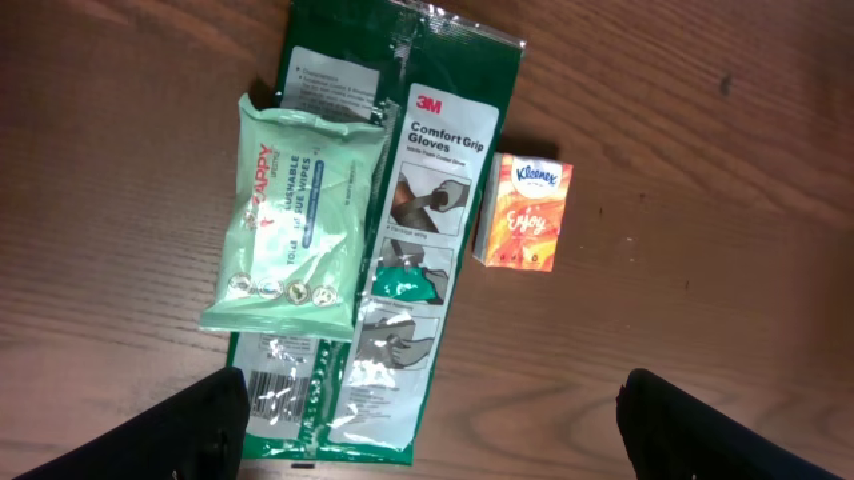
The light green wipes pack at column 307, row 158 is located 0.165 m from the end effector's fingertips.
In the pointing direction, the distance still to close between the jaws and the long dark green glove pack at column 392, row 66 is 0.198 m.
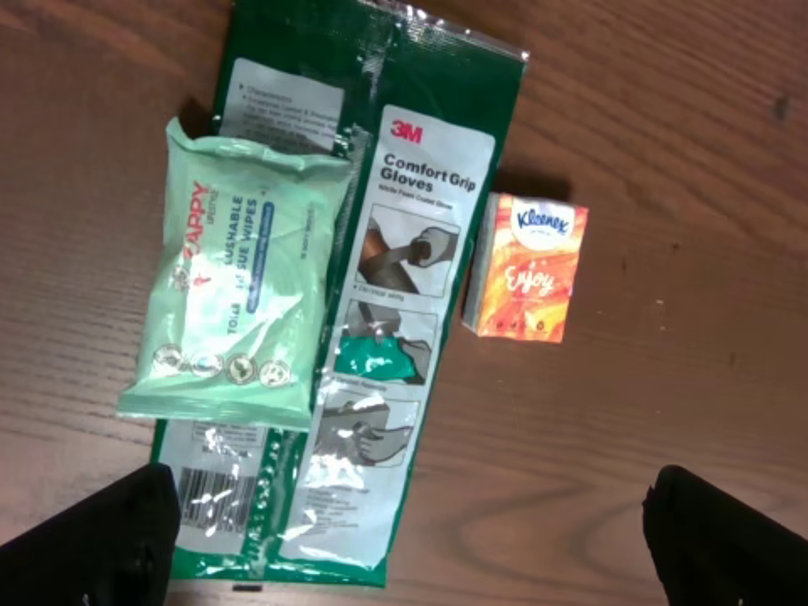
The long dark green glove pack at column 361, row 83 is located 0.206 m from the end effector's fingertips.
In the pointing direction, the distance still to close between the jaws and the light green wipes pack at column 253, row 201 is 0.151 m.
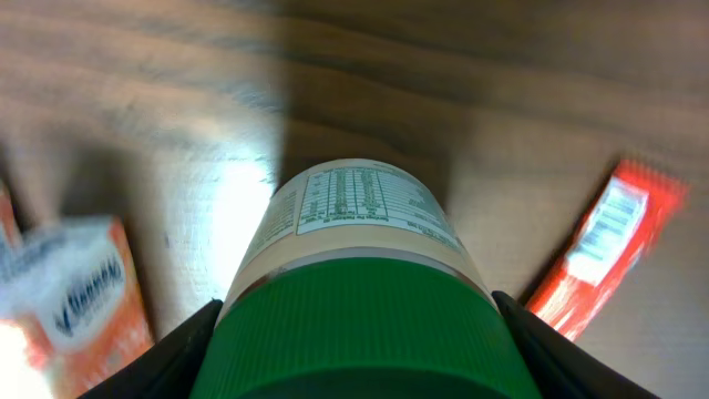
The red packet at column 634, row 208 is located 0.108 m from the end effector's fingertips.
